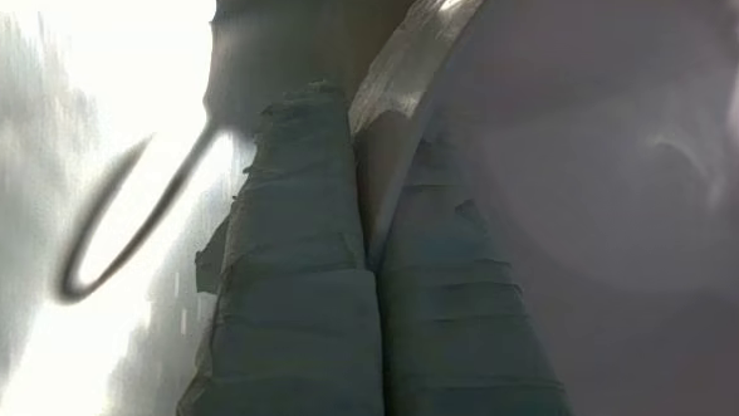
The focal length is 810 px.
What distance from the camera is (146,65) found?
0.715 feet

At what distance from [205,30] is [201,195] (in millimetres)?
48

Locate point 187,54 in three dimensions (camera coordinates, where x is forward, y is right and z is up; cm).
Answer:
(21.7, -5.0, 4.2)

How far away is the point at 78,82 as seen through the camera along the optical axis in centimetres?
21.8

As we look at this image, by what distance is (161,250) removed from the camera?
238mm

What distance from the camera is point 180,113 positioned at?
0.224 metres

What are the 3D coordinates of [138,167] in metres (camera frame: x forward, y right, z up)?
(0.228, -0.067, 0.012)

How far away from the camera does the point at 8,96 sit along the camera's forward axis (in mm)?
215

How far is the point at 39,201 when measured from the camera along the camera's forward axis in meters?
0.228

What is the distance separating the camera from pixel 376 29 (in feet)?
0.722

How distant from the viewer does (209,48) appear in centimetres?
21.6

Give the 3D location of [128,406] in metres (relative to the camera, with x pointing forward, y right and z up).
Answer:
(0.252, -0.076, -0.063)

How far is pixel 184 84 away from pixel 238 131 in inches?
0.80

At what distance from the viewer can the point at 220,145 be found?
0.744 feet
